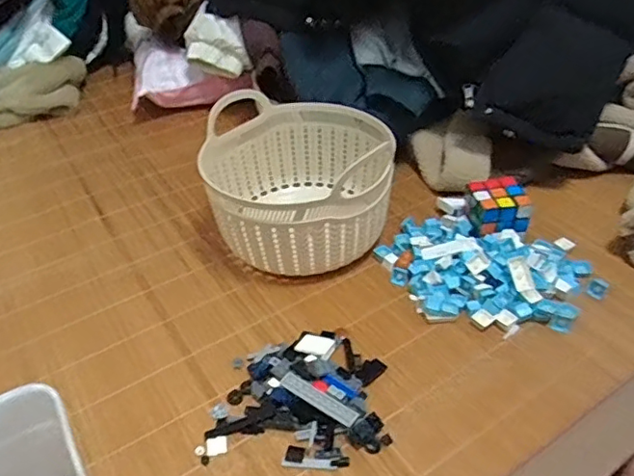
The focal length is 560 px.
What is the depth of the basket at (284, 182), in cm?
67.5
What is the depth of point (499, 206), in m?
0.644
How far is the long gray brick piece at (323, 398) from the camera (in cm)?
50.8
